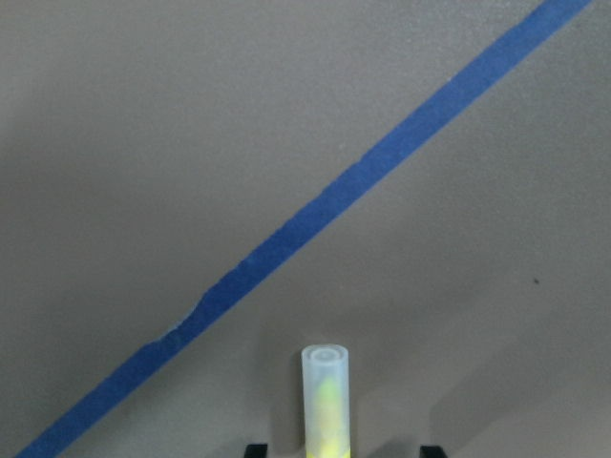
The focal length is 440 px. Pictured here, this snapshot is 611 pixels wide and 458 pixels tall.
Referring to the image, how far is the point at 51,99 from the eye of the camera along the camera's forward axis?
0.475 ft

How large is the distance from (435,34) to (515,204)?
6.1 cm

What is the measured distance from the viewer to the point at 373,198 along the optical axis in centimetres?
14.7

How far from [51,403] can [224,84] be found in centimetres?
13.2

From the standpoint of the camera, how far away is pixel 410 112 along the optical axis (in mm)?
142

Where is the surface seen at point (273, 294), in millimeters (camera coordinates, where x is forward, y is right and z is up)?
(153, -11, -23)

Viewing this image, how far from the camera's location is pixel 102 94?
0.144 m

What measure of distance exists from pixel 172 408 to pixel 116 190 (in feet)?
0.268

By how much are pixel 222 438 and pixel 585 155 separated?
16.0 cm

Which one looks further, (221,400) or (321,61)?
(221,400)

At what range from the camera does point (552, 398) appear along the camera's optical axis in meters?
0.157

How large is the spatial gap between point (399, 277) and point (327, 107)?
0.062m

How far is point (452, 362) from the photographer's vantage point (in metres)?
0.156

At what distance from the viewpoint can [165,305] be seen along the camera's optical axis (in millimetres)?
155

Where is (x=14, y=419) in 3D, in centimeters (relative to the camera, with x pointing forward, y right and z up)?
(16.4, -10.9, -7.2)

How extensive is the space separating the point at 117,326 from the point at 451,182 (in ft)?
0.413

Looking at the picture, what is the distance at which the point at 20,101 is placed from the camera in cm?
14.5

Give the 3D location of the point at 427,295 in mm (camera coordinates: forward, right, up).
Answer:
(152, 42, -23)

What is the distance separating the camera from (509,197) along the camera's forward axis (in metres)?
0.146

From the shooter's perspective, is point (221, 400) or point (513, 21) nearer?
point (513, 21)
